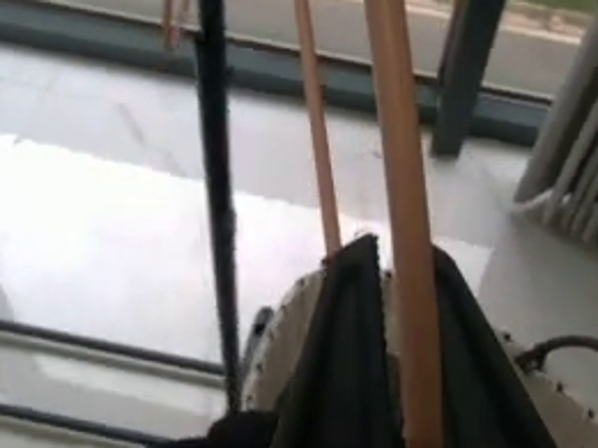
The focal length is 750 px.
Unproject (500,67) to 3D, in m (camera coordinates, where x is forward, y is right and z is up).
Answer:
(1.532, 0.410, 0.318)

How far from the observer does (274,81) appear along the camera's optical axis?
1.573 metres

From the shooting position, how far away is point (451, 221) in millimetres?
1440

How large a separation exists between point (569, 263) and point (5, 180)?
1.086 meters

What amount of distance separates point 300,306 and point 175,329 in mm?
485

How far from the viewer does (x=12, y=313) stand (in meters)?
1.284

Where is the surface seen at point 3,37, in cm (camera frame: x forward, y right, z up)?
(161.7, -62.5, 39.2)

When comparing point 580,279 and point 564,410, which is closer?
point 564,410

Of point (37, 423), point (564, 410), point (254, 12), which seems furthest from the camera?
point (254, 12)

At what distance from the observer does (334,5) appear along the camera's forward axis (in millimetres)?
1498

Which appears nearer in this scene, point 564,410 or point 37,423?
point 564,410

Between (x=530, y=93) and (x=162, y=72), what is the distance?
77.2cm

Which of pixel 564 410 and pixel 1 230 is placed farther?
pixel 1 230

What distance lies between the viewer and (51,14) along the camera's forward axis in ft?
5.315

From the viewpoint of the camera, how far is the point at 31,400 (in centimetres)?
119.7

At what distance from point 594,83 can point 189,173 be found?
2.469 feet

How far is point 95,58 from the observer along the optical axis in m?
1.605

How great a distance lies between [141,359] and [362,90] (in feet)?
2.325

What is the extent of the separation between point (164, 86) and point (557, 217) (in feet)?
2.760

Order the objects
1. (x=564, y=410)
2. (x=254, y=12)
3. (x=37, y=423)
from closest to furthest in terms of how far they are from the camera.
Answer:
(x=564, y=410), (x=37, y=423), (x=254, y=12)

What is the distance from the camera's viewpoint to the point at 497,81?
155.7 centimetres

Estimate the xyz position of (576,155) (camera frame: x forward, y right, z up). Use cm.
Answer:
(134.6, 50.2, 12.5)

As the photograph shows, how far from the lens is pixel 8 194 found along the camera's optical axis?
141.5 cm
